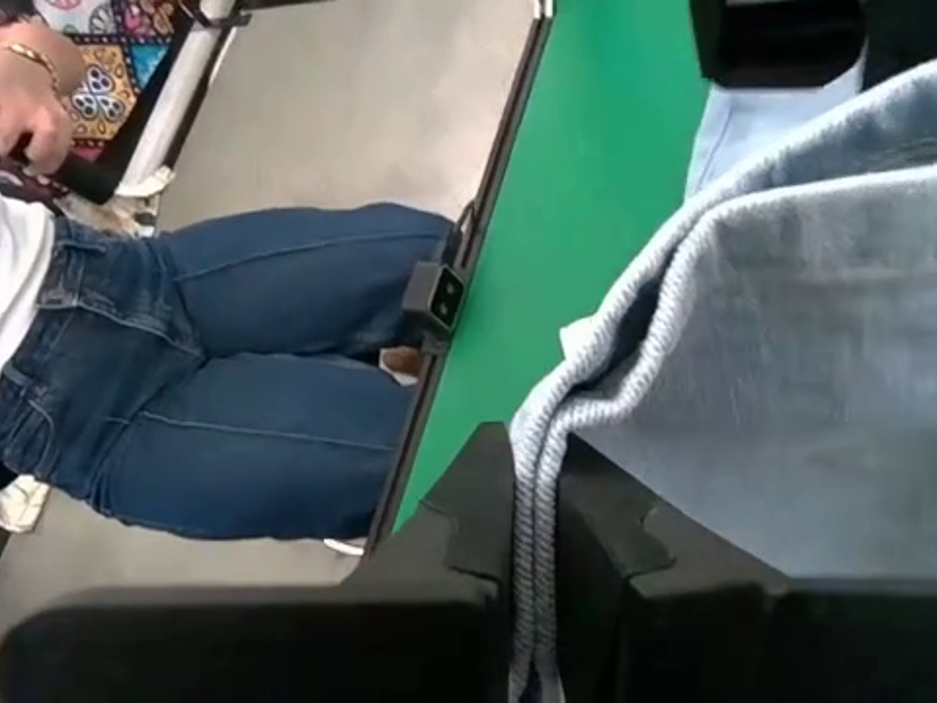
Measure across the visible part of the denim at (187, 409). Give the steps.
Physical size ≈ 38.4 cm
Edges: (161, 530), (231, 218)
Size in the image = √((231 - 161)² + (530 - 218)²) = 320 px
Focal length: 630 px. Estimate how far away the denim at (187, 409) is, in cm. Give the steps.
Distance from the camera = focal length × physical size / size in the image = 630 × 38.4 / 320 = 75.6 cm
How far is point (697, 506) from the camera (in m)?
0.129
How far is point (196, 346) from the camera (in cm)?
74.4
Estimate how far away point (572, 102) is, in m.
0.569
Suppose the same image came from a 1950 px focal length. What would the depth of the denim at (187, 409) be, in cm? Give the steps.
Distance from the camera = focal length × physical size / size in the image = 1950 × 38.4 / 320 = 234.0 cm
